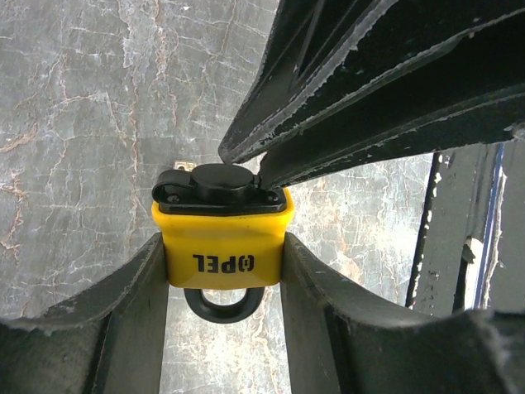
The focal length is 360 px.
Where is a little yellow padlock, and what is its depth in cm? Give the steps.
Position in the image: (221, 218)
Opposite edges: (161, 230), (281, 255)
Span in pixels = √((281 - 161)² + (255 - 230)²) = 123 px
True span ≈ 4.3 cm
Depth = focal length · true span / span in pixels = 360 · 4.3 / 123 = 12.6 cm
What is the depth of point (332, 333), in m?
0.070
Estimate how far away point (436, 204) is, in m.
0.288
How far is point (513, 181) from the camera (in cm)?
31.0
